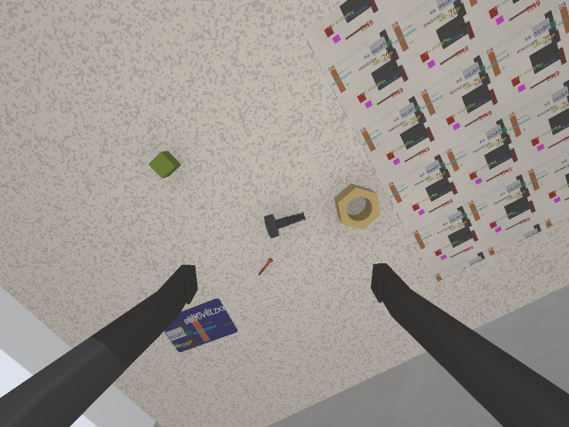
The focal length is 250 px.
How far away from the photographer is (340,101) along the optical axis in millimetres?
239

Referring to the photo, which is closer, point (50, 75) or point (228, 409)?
point (50, 75)

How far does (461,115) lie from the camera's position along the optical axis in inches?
9.52

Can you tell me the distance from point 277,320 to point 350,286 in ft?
0.32

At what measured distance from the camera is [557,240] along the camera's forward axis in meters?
0.28

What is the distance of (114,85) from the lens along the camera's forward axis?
9.30 inches

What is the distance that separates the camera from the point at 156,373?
1.118 ft

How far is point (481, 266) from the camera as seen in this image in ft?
0.95

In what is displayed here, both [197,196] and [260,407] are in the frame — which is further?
[260,407]

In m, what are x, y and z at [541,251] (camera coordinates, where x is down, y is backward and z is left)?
(0.042, -0.284, -0.288)

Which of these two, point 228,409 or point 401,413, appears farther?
point 401,413

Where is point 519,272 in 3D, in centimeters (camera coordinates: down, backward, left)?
(6.8, -29.2, -27.0)

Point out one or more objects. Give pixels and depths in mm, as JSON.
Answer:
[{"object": "nut", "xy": [364, 214], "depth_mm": 260}, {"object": "card", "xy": [200, 326], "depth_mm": 316}, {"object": "bolt", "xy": [281, 222], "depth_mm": 258}, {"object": "cube", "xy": [164, 164], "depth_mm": 240}]

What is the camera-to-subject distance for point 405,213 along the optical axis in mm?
271

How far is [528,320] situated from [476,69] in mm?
1380

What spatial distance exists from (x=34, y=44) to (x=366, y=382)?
59.32 inches

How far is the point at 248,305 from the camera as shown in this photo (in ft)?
1.01

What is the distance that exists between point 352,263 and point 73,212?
1.019 ft
